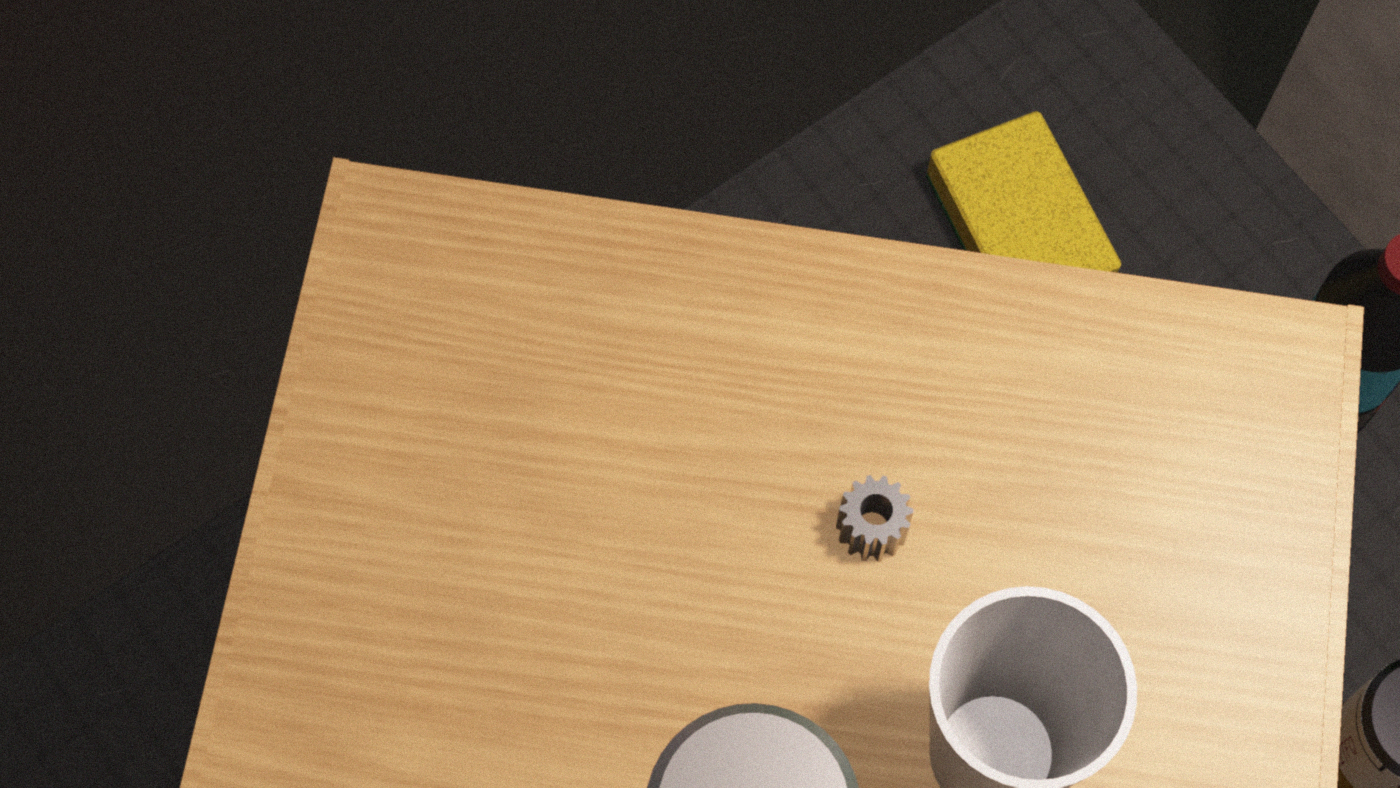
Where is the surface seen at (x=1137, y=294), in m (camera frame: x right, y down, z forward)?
(0.170, -0.039, 0.880)

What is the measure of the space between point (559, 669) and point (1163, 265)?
0.635 m

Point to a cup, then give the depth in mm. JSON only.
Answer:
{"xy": [1028, 692], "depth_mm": 805}

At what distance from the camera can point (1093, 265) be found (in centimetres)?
130.4

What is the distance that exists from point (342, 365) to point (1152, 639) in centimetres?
32.1

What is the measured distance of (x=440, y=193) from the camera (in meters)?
0.894

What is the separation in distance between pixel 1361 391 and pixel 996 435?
17.29 inches

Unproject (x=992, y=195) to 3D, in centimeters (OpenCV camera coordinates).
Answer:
(17.0, -11.6, 132.0)

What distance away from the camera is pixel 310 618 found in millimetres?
831

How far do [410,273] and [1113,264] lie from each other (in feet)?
1.804

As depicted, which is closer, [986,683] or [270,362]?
[986,683]

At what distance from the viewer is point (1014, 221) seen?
131.4cm

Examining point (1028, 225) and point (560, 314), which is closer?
point (560, 314)

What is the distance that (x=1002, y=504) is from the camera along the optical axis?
33.39 inches

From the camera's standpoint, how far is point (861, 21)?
2241 millimetres

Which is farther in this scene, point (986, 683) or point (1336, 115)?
point (1336, 115)

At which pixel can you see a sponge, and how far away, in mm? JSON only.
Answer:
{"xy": [1018, 197], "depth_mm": 1320}

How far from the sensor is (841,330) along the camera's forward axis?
0.874 metres

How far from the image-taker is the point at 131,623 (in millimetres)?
1257
